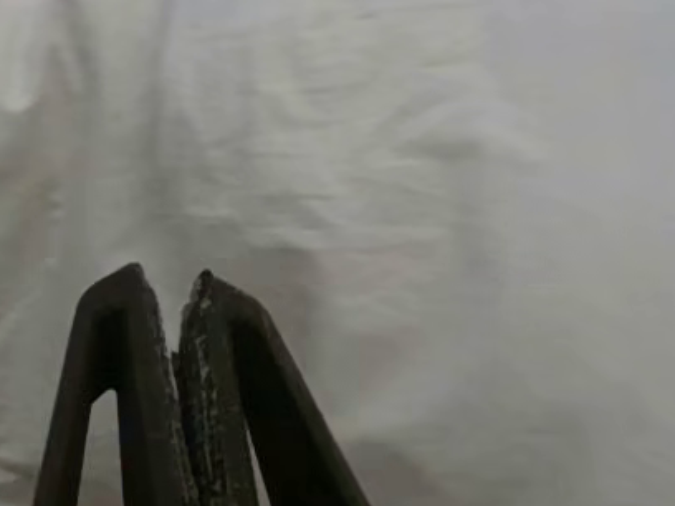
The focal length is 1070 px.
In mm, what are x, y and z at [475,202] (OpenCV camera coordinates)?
(55, -20, 483)

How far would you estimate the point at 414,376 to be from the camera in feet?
1.61

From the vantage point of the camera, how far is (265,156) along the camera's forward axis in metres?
0.49

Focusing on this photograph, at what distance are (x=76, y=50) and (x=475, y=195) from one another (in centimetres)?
21.2

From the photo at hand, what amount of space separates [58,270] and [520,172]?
24.3 centimetres

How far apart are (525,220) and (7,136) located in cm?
25.5

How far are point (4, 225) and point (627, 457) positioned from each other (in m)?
0.32

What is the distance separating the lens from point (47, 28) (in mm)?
538

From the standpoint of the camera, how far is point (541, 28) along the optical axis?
1.615 ft

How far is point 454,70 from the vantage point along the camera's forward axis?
19.36 inches

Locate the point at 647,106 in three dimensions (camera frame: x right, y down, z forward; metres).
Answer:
(0.122, -0.058, 0.485)

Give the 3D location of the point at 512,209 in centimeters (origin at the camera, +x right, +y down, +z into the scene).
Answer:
(7.0, -1.7, 48.1)

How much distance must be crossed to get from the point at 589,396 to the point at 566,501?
0.05 metres

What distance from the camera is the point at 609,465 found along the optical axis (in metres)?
0.48

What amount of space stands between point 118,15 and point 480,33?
17.5 cm

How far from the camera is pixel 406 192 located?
1.595 ft

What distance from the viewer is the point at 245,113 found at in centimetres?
49.9

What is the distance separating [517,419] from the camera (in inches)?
18.96
